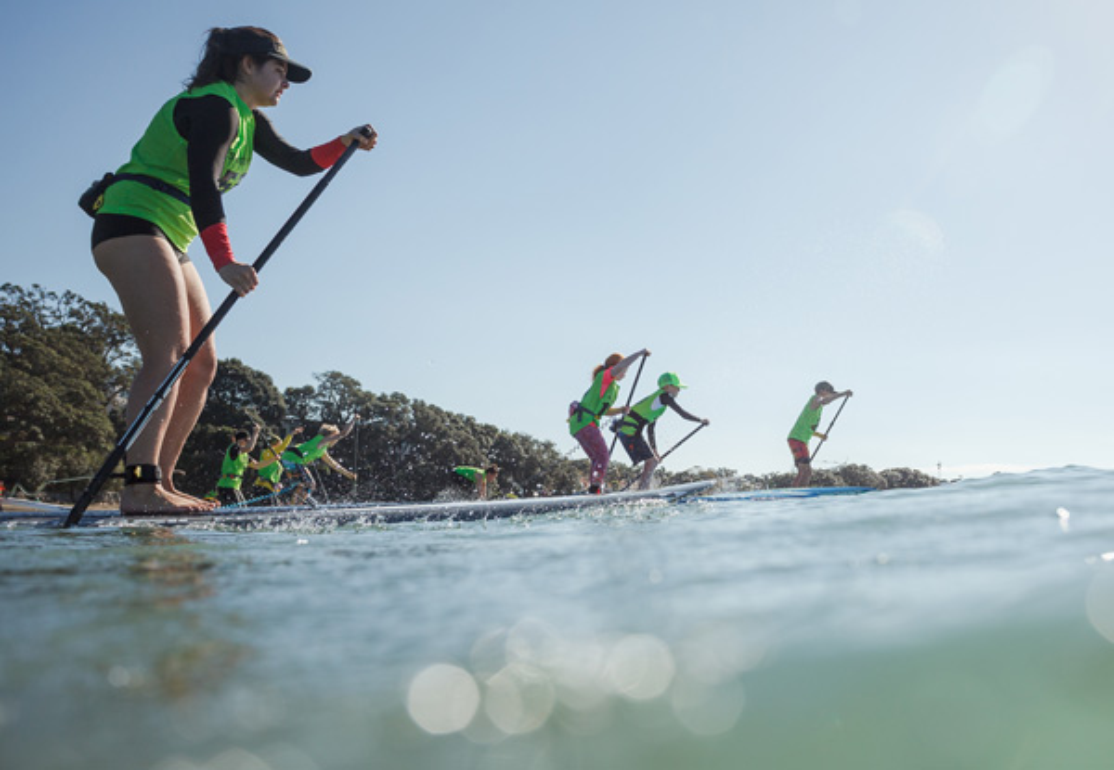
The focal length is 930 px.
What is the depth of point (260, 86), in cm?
313.7
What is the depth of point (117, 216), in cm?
287.7
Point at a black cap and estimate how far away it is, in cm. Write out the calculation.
Pixel: (266, 49)
Edge pixels: (229, 30), (310, 75)
Size in the image = √((310 - 229)² + (75 - 30)²) = 93 px
Real size ≈ 30.7 cm
Distance = focal length × real size / size in the image = 930 × 30.7 / 93 = 307.0 cm
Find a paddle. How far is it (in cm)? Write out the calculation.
Pixel: (197, 347)
Edge pixels: (64, 526), (364, 128)
Size in the image = √((364 - 64)² + (526 - 128)²) = 498 px
Real size ≈ 150.1 cm
Distance = focal length × real size / size in the image = 930 × 150.1 / 498 = 280.3 cm
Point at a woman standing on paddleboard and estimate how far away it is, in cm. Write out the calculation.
Pixel: (175, 219)
Edge pixels: (123, 509), (242, 26)
Size in the image = √((242 - 123)² + (509 - 26)²) = 497 px
Real size ≈ 155.0 cm
Distance = focal length × real size / size in the image = 930 × 155.0 / 497 = 290.0 cm
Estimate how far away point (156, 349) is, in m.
2.875
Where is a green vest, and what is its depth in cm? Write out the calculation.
Pixel: (173, 167)
Edge pixels: (132, 216), (240, 99)
Size in the image = √((240 - 132)² + (216 - 99)²) = 159 px
Real size ≈ 49.7 cm
Distance = focal length × real size / size in the image = 930 × 49.7 / 159 = 290.7 cm
